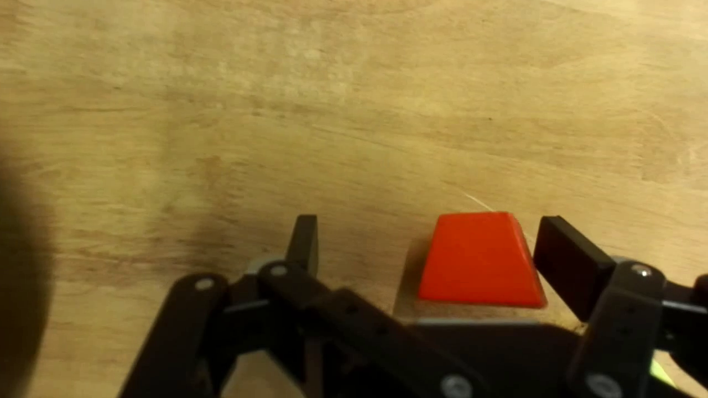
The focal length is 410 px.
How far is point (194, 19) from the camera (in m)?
0.161
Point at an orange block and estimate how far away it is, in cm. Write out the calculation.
Pixel: (480, 268)
Edge pixels: (429, 254), (532, 260)
Apparent size = √((532 - 429)² + (260 - 254)²) = 103 px
Real size ≈ 3.5 cm
Distance = focal length · real size / apparent size = 410 · 3.5 / 103 = 13.9 cm
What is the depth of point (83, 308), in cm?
14.6
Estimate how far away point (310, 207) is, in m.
0.163
